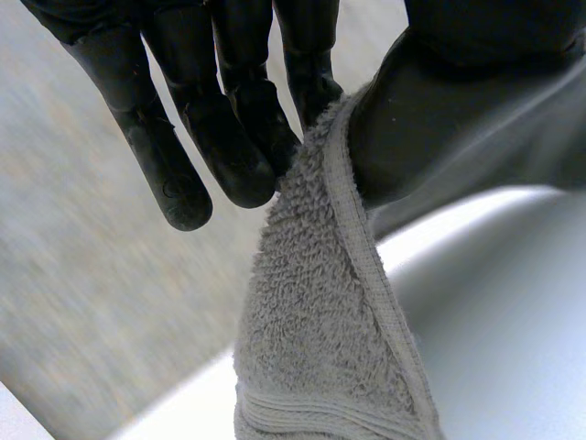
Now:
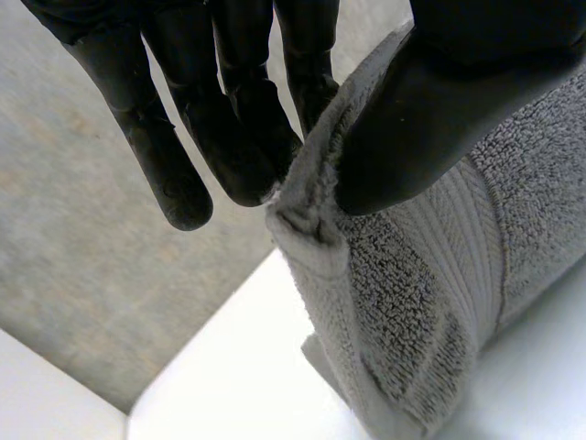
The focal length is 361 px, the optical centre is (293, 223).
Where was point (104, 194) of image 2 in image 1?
[119, 203]
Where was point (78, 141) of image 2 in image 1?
[105, 139]
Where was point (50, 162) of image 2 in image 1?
[69, 156]
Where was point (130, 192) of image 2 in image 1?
[148, 206]
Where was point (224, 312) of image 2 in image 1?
[222, 363]
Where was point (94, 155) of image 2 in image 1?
[119, 158]
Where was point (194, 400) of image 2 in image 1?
out of view
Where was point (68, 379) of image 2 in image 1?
[23, 411]
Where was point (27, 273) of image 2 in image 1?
[10, 276]
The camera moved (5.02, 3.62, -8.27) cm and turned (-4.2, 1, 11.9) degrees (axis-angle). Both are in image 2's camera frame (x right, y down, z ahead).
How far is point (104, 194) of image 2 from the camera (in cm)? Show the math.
Match in image 1: (119, 203)
Lens distortion: small
Without the rotation = (119, 203) rotated by (4.2, -1, -11.9) degrees = (108, 214)
Disparity in y = 214 − 194 = 20 px
Pixels from centre = 214 − 223 = -9 px
Depth = (focal length × move down − pixels from centre × move ahead) / disparity = (361 × 3.62 − (-9) × (-8.27)) / 20 = (1306.82 − 74.43) / 20 = 1232.39 / 20 = 61.6 cm
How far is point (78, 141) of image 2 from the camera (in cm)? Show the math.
Match in image 1: (105, 139)
Lens distortion: small
Without the rotation = (105, 139) rotated by (4.2, -1, -11.9) degrees = (77, 153)
Disparity in y = 153 − 141 = 12 px
Pixels from centre = 153 − 223 = -70 px
Depth = (focal length × move down − pixels from centre × move ahead) / disparity = (361 × 3.62 − (-70) × (-8.27)) / 12 = (1306.82 − 578.9) / 12 = 727.92 / 12 = 60.7 cm
